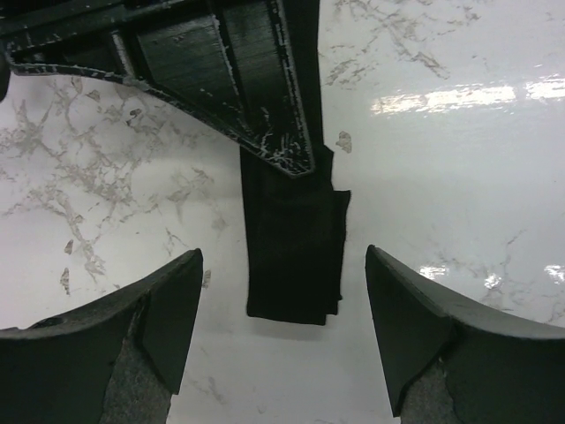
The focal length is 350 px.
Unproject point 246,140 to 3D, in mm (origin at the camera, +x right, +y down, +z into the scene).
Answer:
(-18, -32, 150)

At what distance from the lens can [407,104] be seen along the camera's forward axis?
0.17 meters

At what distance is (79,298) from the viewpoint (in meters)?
0.21

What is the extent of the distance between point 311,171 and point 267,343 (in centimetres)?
9.3

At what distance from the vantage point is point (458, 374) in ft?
0.23

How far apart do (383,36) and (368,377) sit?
0.17 meters

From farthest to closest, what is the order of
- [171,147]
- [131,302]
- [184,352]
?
1. [171,147]
2. [184,352]
3. [131,302]

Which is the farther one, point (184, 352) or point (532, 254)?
point (532, 254)

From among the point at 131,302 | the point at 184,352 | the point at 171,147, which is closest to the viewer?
the point at 131,302

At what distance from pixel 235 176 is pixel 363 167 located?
6.7cm

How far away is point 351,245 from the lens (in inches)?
6.82

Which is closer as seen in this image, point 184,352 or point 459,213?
point 184,352

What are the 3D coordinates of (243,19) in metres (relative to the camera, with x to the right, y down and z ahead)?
(-0.017, -0.073, 0.129)

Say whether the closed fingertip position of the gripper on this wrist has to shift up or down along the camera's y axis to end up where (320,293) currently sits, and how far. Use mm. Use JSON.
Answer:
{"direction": "down", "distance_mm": 22}

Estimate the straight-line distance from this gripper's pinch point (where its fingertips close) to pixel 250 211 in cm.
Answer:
4.3

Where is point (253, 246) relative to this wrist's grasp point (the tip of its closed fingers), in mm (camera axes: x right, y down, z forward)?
(-16, -2, 33)

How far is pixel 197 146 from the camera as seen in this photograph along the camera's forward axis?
0.624 feet

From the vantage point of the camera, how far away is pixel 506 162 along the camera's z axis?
0.520 feet

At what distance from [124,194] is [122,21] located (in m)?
0.11

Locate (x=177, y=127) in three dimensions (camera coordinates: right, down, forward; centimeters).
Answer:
(-6.2, -4.8, 19.2)

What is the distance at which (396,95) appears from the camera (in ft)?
0.55

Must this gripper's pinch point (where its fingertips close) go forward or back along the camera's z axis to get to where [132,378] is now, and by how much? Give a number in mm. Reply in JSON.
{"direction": "back", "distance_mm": 68}

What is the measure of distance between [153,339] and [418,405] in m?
0.07

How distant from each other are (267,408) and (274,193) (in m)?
0.11

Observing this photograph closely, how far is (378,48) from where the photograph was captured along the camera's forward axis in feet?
0.56

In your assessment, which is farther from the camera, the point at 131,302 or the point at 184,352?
the point at 184,352

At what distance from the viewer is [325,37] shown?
0.17 meters
